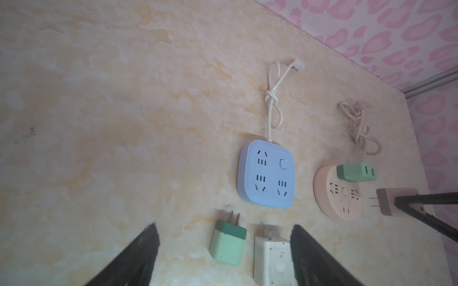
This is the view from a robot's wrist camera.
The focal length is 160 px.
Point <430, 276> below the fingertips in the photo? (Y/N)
Y.
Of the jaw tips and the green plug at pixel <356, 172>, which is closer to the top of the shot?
The green plug at pixel <356, 172>.
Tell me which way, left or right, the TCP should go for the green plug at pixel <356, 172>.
right
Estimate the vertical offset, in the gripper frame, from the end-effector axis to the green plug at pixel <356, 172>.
Down 3.4 in.
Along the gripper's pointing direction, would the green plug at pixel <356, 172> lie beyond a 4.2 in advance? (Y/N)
Y.
